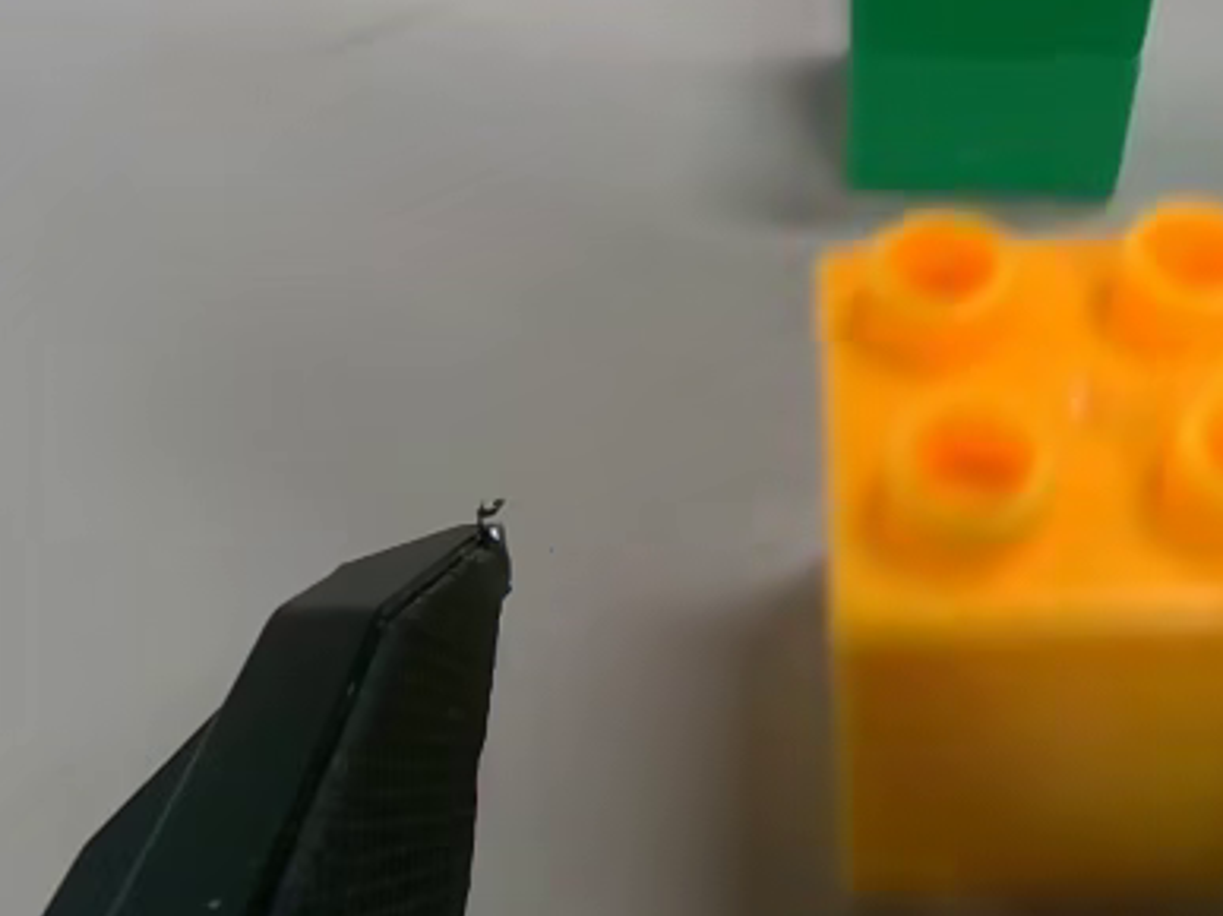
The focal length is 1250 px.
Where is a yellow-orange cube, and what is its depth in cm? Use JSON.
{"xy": [1120, 585], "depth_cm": 6.8}
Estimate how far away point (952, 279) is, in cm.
8.5
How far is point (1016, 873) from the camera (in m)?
0.087
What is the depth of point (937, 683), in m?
0.072
